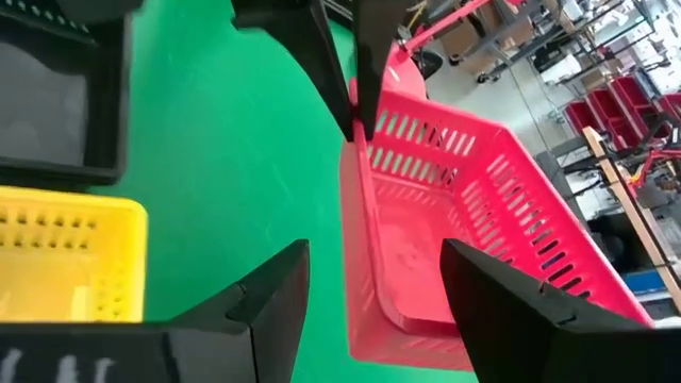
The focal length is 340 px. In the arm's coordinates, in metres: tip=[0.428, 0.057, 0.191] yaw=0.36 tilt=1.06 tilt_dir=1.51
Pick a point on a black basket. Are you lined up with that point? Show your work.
Black basket: pixel (65, 62)
Spot straight below the gripper: (194, 334)
Gap right in the picture ≈ -0.138 m
Gap up in the picture ≈ 0.169 m
Picture right, in the arm's axes = (cos(yaw), sin(yaw)) = (cos(0.36), sin(0.36)) = (0.936, 0.352)
Picture up, in the arm's axes = (-sin(yaw), cos(yaw)) = (-0.352, 0.936)
Move = gap right * picture right + gap up * picture up = -0.138 * (0.936, 0.352) + 0.169 * (-0.352, 0.936) = (-0.189, 0.110) m
New position = tip + move = (0.428, 0.057) + (-0.189, 0.110) = (0.239, 0.167) m
Distance to move = sqrt((-0.189)^2 + 0.110^2) = 0.219 m
Lined up (within 0.02 m)? 0.219 >= 0.02, so no
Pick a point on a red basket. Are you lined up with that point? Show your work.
Red basket: pixel (443, 181)
Spot straight below the gripper: (194, 334)
Gap right in the picture ≈ 0.121 m
Gap up in the picture ≈ 0.103 m
Picture right, in the arm's axes = (cos(yaw), sin(yaw)) = (cos(0.36), sin(0.36)) = (0.936, 0.352)
Picture up, in the arm's axes = (-sin(yaw), cos(yaw)) = (-0.352, 0.936)
Move = gap right * picture right + gap up * picture up = 0.121 * (0.936, 0.352) + 0.103 * (-0.352, 0.936) = (0.077, 0.139) m
New position = tip + move = (0.428, 0.057) + (0.077, 0.139) = (0.505, 0.196) m
Distance to move = sqrt(0.077^2 + 0.139^2) = 0.159 m
Lined up (within 0.02 m)? 0.159 >= 0.02, so no
